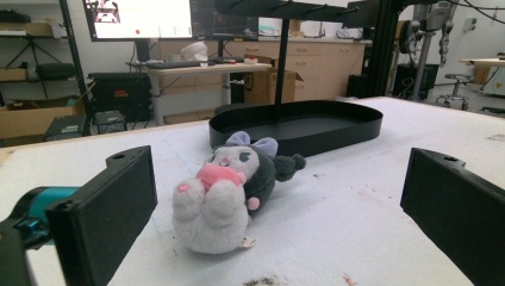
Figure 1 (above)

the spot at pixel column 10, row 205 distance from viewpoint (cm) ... 22.3
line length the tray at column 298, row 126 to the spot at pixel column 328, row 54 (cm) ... 292.2
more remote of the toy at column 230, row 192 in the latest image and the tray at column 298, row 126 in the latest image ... tray
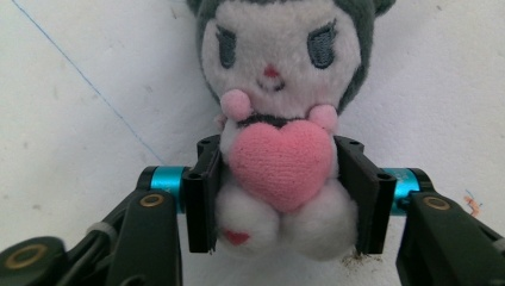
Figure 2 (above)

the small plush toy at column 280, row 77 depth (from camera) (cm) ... 7.3
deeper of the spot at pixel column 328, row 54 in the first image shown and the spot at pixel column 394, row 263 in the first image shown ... spot at pixel column 328, row 54 in the first image shown
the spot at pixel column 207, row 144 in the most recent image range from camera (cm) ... 8.8
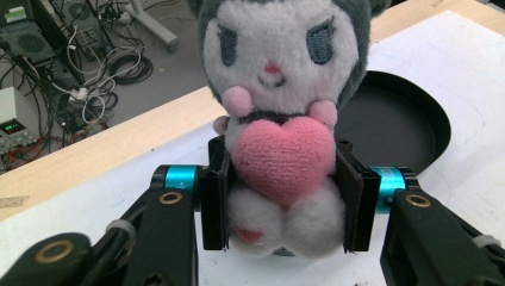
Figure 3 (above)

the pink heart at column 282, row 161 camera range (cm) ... 5.9
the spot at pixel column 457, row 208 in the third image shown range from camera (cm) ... 27.6
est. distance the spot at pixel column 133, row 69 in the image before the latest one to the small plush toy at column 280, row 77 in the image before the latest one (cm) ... 8.5
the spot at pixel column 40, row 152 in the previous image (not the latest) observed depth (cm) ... 12.5
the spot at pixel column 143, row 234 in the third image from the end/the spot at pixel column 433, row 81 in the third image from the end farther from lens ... spot at pixel column 433, row 81 in the third image from the end
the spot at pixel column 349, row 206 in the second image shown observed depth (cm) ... 6.6
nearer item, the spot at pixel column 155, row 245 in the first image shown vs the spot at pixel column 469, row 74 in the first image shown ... spot at pixel column 155, row 245 in the first image shown
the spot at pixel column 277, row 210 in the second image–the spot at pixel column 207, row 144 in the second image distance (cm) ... 3.5
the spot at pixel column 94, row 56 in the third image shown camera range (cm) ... 136.8
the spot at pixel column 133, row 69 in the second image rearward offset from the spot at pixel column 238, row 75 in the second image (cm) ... 4.9
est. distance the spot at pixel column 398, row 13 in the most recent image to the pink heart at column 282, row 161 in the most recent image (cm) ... 60.3
